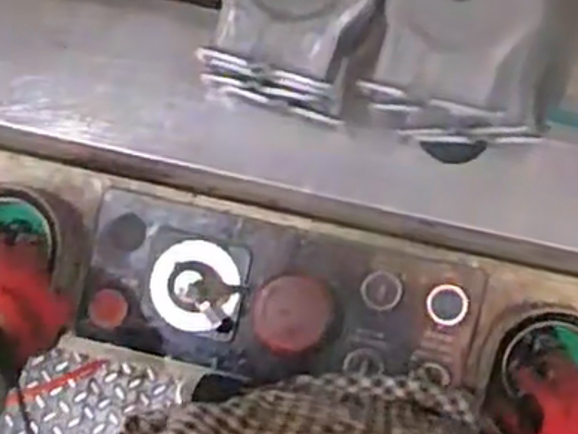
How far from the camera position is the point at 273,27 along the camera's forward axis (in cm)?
57.4

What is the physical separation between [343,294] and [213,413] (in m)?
0.30

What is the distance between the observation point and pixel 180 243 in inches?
27.28

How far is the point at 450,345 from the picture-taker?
0.67 metres

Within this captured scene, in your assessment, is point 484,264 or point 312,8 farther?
point 484,264

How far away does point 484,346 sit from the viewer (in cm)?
67.9

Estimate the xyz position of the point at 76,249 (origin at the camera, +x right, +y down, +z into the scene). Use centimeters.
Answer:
(-16.1, 2.5, 69.3)

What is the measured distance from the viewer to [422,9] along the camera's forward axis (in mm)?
570

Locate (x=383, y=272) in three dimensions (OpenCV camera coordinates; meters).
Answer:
(0.070, 0.041, 0.676)

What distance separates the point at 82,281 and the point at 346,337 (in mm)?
205

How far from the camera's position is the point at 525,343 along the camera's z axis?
0.64 m

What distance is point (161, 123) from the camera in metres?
0.68

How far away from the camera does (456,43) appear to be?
1.837 feet

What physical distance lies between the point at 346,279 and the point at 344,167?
0.273 ft

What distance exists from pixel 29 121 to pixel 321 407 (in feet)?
1.14

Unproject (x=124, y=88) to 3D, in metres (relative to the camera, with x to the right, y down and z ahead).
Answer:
(-0.121, -0.093, 0.680)

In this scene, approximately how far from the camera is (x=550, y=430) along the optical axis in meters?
0.56

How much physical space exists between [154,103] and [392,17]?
0.646ft

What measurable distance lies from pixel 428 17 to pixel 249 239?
0.716 feet

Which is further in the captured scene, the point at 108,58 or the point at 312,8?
the point at 108,58

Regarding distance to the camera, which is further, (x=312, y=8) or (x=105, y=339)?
(x=105, y=339)
